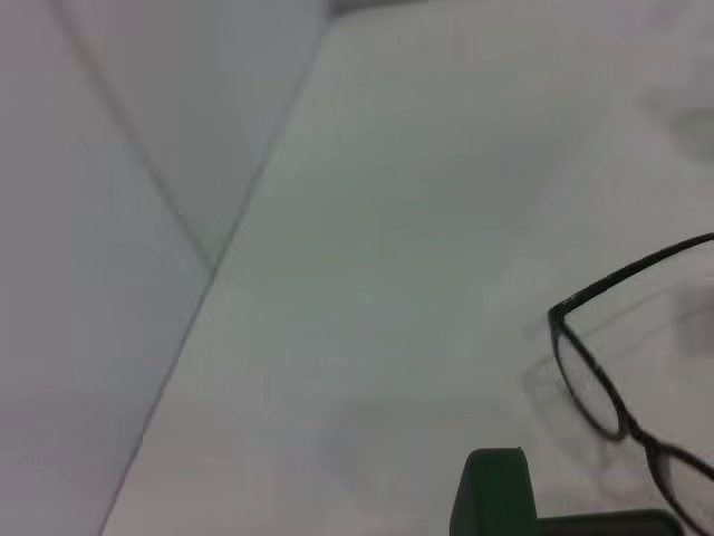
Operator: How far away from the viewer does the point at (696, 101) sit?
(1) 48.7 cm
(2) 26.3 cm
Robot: 1
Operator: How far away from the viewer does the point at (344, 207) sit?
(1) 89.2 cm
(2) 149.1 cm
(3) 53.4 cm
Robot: 3
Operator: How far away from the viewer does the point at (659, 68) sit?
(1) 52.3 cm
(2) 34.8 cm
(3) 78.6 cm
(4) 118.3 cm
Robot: 1
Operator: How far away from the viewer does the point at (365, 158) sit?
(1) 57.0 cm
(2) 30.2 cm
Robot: 1
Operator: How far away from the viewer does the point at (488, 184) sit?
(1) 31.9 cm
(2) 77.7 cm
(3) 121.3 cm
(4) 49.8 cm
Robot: 4
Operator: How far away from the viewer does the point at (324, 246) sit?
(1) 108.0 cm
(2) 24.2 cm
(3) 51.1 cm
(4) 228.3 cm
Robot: 3
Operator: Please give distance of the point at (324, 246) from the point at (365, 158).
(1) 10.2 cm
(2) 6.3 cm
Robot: 1
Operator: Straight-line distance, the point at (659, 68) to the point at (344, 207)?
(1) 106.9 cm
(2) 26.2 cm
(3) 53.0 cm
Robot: 2
